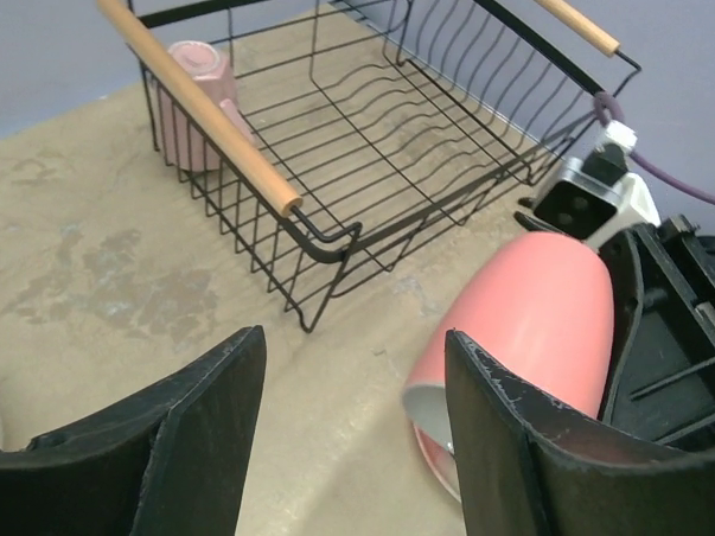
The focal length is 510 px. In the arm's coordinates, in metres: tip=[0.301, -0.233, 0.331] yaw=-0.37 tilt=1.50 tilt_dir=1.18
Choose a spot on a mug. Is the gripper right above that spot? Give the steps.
Mug: at (206, 64)
Where the gripper would land: (280, 532)
Offset right in the picture ≈ -0.119 m
Offset up in the picture ≈ 0.360 m
Picture right, in the arm's axes = (cos(yaw), sin(yaw)) = (cos(-0.37), sin(-0.37)) = (0.932, -0.362)
Picture up, in the arm's axes = (-sin(yaw), cos(yaw)) = (0.362, 0.932)
Move = offset right × picture right + offset up × picture up = -0.119 × (0.932, -0.362) + 0.360 × (0.362, 0.932) = (0.019, 0.379) m
Target = tip + move = (0.301, -0.233) + (0.019, 0.379) = (0.320, 0.146) m
Distance to move = √(0.019² + 0.379²) = 0.379 m
Lined up (within 0.02 m)? 0.379 ≥ 0.02, so no
